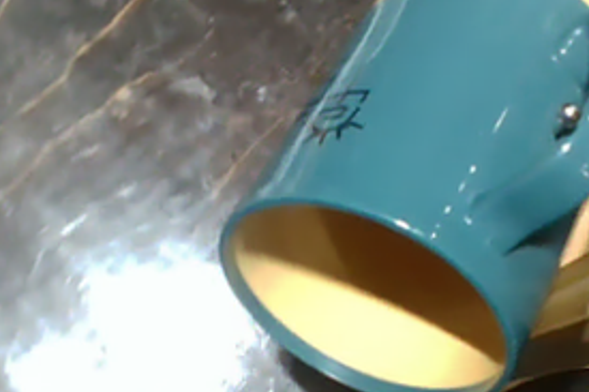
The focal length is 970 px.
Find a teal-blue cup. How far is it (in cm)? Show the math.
Pixel: (463, 131)
Opposite edges: (305, 109), (564, 239)
Apparent span = sqrt((564 - 305)**2 + (239 - 109)**2) = 290 px
True span ~ 7.3 cm
Depth = focal length * true span / apparent span = 970 * 7.3 / 290 = 24.4 cm
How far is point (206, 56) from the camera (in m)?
0.41
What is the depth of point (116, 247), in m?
0.40
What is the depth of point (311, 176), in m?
0.22
